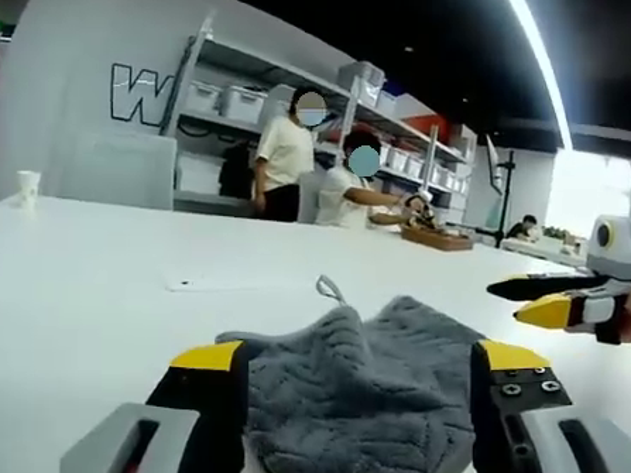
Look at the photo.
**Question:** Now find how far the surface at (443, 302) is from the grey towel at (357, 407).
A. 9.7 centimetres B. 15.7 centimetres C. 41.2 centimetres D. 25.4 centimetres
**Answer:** C

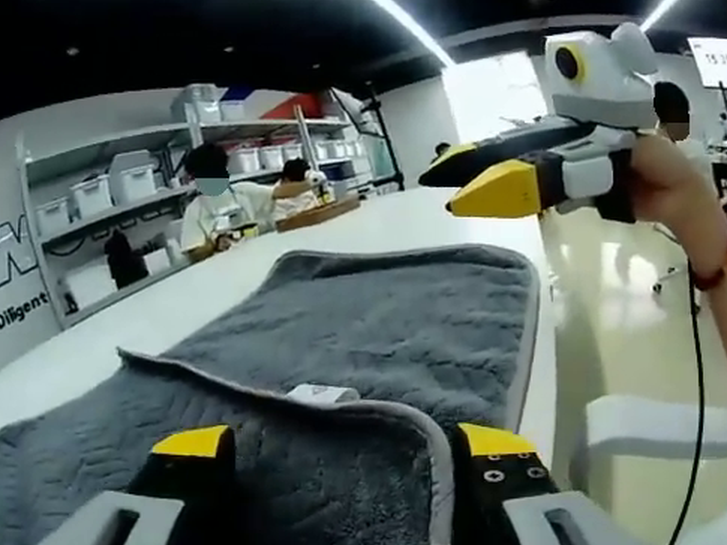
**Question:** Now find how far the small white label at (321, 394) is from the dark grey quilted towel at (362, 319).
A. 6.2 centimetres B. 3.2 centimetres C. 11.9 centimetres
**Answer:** C

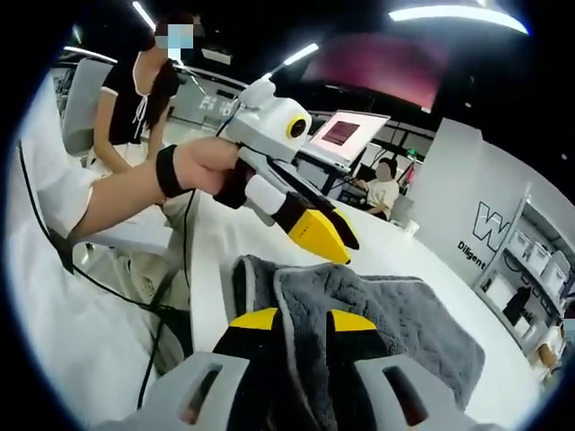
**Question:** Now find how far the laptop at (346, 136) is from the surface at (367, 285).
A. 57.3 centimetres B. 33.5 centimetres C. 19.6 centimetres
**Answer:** A

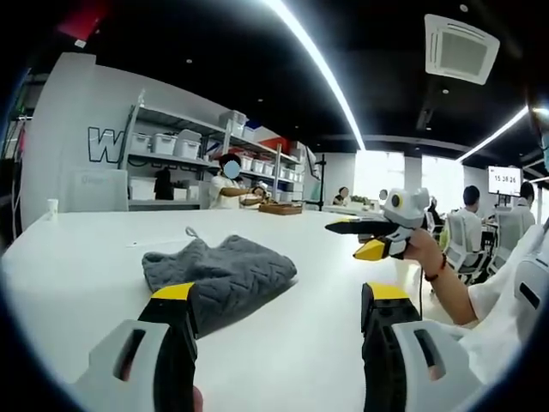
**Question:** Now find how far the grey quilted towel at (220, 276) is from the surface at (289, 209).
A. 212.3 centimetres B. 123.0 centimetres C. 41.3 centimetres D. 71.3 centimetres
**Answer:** B

